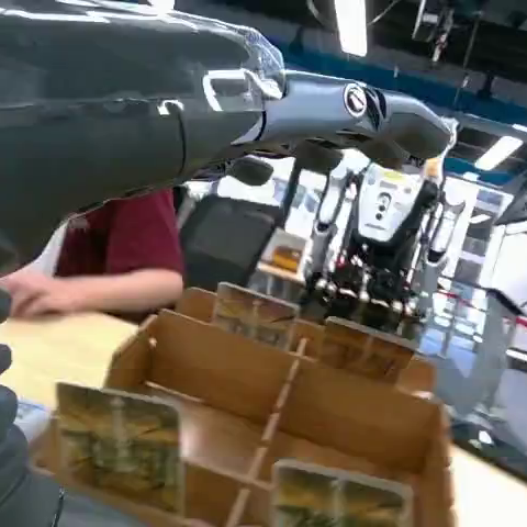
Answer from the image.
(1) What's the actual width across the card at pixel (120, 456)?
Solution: 5.2 cm
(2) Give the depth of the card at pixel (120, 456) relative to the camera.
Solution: 19.3 cm
